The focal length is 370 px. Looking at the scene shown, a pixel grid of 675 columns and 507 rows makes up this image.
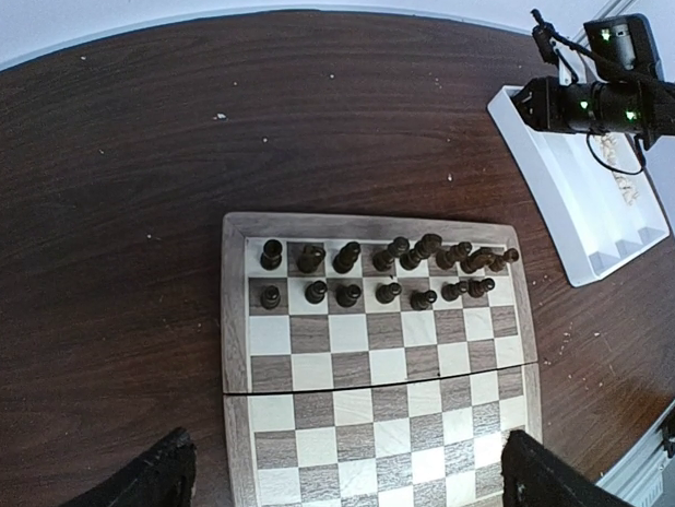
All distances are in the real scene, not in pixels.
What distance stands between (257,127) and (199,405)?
0.870 ft

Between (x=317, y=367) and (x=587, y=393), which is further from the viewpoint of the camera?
(x=587, y=393)

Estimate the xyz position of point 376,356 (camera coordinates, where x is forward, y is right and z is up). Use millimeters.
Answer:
(282, 31, -82)

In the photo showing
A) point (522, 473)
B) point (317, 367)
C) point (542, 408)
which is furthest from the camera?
point (542, 408)

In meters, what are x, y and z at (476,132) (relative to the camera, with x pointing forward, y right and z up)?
(0.421, 0.173, 0.152)

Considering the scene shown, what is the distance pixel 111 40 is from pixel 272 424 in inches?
18.40

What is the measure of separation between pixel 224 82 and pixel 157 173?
0.129m

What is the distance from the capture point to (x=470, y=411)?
0.932ft

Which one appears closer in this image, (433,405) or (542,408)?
(433,405)

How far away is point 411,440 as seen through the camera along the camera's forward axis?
0.266 m

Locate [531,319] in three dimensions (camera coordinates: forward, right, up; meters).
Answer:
(0.327, 0.193, -0.065)

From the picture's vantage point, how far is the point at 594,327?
0.377 metres

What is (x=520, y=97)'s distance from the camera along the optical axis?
405 mm

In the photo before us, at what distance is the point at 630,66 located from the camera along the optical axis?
0.242m

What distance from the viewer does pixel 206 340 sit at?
0.280 metres

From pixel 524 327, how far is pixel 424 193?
0.557 ft

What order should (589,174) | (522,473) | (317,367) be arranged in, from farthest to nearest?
(589,174) > (317,367) > (522,473)

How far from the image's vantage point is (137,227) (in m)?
0.293

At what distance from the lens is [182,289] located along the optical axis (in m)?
0.288

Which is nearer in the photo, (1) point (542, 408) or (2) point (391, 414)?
(2) point (391, 414)

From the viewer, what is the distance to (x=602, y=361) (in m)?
0.366

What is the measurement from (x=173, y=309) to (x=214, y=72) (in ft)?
0.855

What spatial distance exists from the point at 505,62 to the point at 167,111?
498 mm
